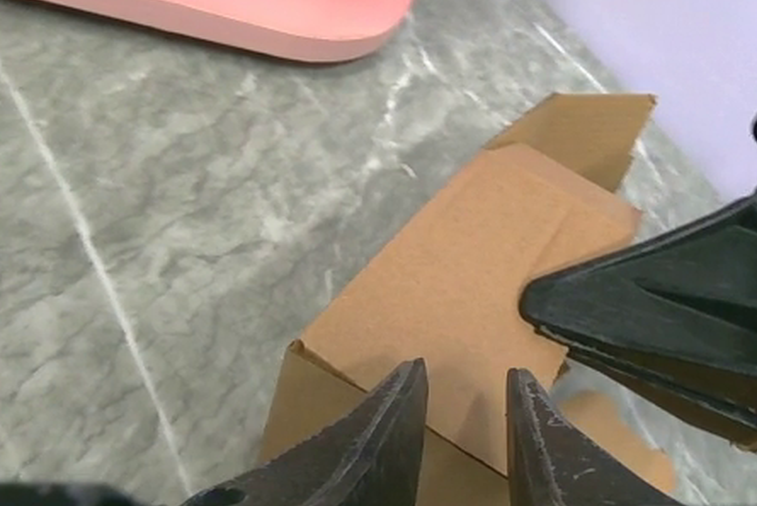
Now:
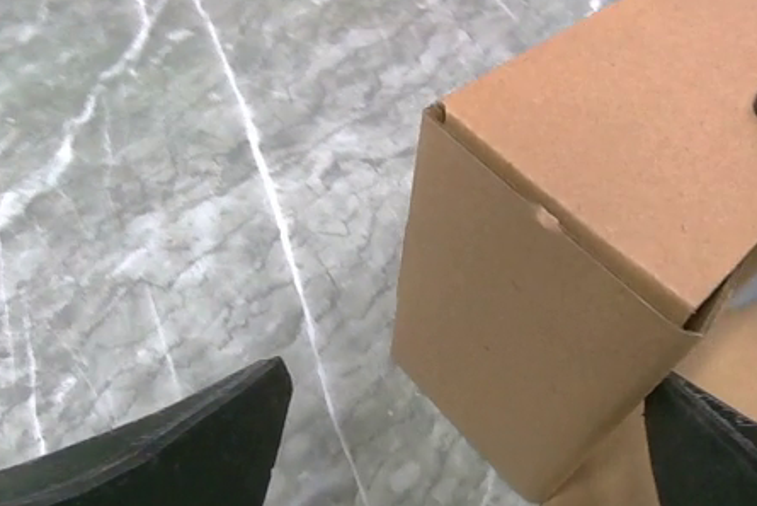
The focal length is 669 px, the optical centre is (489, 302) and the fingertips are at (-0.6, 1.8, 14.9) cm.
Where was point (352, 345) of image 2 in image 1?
[209, 443]
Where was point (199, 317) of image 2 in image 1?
[51, 429]
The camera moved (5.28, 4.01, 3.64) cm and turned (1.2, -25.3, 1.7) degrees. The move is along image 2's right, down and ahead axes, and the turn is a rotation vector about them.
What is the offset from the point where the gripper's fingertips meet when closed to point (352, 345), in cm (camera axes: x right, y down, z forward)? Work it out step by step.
Same point in image 1: (209, 443)
Lens distortion: small
With the camera's turn undone = (209, 443) rotated by (-1.2, 25.3, -1.7) degrees = (523, 450)
Parallax in x = 523 − 352 = 171 px
Pixels from centre = 523 − 489 = 34 px
Depth = (focal length × move right − pixels from centre × move ahead) / parallax = (669 × 5.28 − 34 × 3.64) / 171 = (3532.32 − 123.76) / 171 = 3408.56 / 171 = 19.9 cm
Right of the camera = (x − centre x) × depth / focal length = (352 − 489) × 19.9 / 669 = -4.1 cm
Down from the camera = (y − centre y) × depth / focal length = (345 − 302) × 19.9 / 669 = 1.3 cm
From the fingertips = (right, down, depth) − fingertips = (-4.1, 1.3, 19.9) − (-0.6, 1.8, 14.9) = (-3.5, -0.5, 5.0) cm
Would closing now pinch that exact spot? no
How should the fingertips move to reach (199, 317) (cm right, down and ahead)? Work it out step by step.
Same point in image 1: (51, 429)
Lens distortion: small
With the camera's turn undone = (51, 429) rotated by (-1.2, 25.3, -1.7) degrees = (398, 430)
Parallax in x = 398 − 199 = 199 px
Pixels from centre = 398 − 489 = -91 px
Depth = (focal length × move right − pixels from centre × move ahead) / parallax = (669 × 5.28 − (-91) × 3.64) / 199 = (3532.32 − (-331.24)) / 199 = 3863.56 / 199 = 19.4 cm
Right of the camera = (x − centre x) × depth / focal length = (199 − 489) × 19.4 / 669 = -8.4 cm
Down from the camera = (y − centre y) × depth / focal length = (317 − 302) × 19.4 / 669 = 0.4 cm
From the fingertips = (right, down, depth) − fingertips = (-8.4, 0.4, 19.4) − (-0.6, 1.8, 14.9) = (-7.8, -1.4, 4.5) cm
Would closing now pinch that exact spot? no
